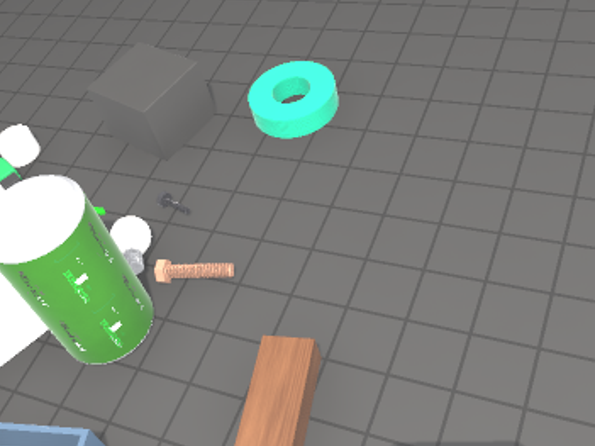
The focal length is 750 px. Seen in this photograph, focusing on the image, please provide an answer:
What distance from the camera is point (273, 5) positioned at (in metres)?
0.725

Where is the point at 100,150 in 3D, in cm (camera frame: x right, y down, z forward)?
(-16.9, -6.2, 64.3)

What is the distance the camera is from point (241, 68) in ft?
2.210

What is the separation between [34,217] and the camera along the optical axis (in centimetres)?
42.2

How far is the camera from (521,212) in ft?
1.667

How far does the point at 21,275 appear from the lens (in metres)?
0.418

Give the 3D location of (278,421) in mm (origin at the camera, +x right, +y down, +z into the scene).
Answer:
(-10, 111, 419)

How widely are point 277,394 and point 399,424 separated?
0.072 metres

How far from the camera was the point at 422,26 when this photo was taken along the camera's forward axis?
65.7 centimetres

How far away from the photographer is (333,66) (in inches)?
25.50

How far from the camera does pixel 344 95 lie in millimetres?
621

